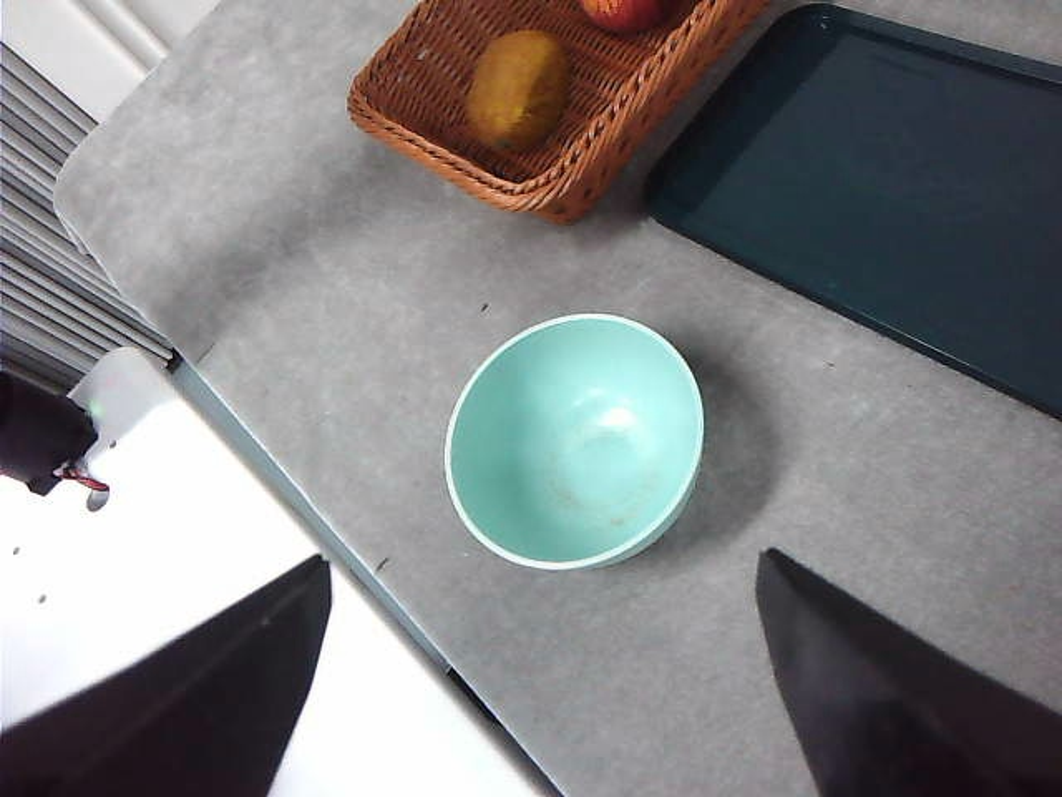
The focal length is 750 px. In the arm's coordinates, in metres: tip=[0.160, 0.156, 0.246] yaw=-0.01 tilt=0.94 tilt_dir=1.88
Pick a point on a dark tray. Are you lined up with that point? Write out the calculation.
Dark tray: at (880, 200)
Going straight down, the gripper lands at: (757, 721)
Gap right in the image ≈ 0.093 m
Gap up in the image ≈ 0.236 m
Image right, in the arm's axes = (cos(yaw), sin(yaw)) = (cos(-0.01), sin(-0.01)) = (1.000, -0.010)
Image up, in the arm's axes = (-sin(yaw), cos(yaw)) = (0.010, 1.000)
Move = gap right · image right + gap up · image up = 0.093 · (1.000, -0.010) + 0.236 · (0.010, 1.000) = (0.095, 0.235) m
Target = tip + move = (0.160, 0.156) + (0.095, 0.235) = (0.255, 0.391) m
Distance to move = √(0.095² + 0.235²) = 0.253 m
Lined up (within 0.02 m)? 0.253 ≥ 0.02, so no
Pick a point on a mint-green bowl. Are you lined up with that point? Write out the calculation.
Mint-green bowl: at (576, 439)
Going straight down, the gripper lands at: (757, 721)
Gap right in the image ≈ -0.070 m
Gap up in the image ≈ 0.131 m
Image right, in the arm's axes = (cos(yaw), sin(yaw)) = (cos(-0.01), sin(-0.01)) = (1.000, -0.010)
Image up, in the arm's axes = (-sin(yaw), cos(yaw)) = (0.010, 1.000)
Move = gap right · image right + gap up · image up = -0.070 · (1.000, -0.010) + 0.131 · (0.010, 1.000) = (-0.069, 0.132) m
Target = tip + move = (0.160, 0.156) + (-0.069, 0.132) = (0.091, 0.288) m
Distance to move = √((-0.069)² + 0.132²) = 0.149 m
Lined up (within 0.02 m)? 0.149 ≥ 0.02, so no
